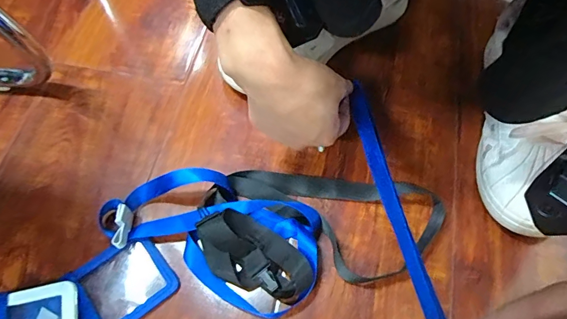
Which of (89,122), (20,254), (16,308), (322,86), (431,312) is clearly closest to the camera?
(431,312)

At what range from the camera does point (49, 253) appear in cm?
37.0

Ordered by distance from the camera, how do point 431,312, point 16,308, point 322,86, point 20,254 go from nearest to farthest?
point 431,312, point 322,86, point 16,308, point 20,254

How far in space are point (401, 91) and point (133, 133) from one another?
11.22 inches

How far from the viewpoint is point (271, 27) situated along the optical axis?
25.8 cm

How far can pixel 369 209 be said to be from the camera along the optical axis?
36.1cm

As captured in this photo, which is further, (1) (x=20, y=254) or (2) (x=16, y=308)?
(1) (x=20, y=254)

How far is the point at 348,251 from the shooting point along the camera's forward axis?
0.346m

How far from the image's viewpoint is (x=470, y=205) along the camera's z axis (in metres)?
0.353

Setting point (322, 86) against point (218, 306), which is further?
point (218, 306)

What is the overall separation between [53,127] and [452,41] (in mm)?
448

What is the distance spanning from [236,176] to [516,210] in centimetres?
24.9

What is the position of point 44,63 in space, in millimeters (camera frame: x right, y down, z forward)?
(-233, -93, 417)

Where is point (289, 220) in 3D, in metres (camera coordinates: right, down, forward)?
(0.007, 0.055, 0.351)

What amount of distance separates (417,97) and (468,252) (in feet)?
0.566

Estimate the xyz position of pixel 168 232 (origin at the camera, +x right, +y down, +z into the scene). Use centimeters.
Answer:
(-10.0, 6.5, 35.6)

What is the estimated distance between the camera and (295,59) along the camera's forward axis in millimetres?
269

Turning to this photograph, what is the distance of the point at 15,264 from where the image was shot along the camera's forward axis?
1.203ft

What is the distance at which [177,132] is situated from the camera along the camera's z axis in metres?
0.417

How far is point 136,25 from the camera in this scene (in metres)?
0.490

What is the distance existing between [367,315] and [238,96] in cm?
25.6

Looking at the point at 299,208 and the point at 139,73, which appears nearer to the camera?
the point at 299,208

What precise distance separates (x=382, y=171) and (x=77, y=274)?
0.273m
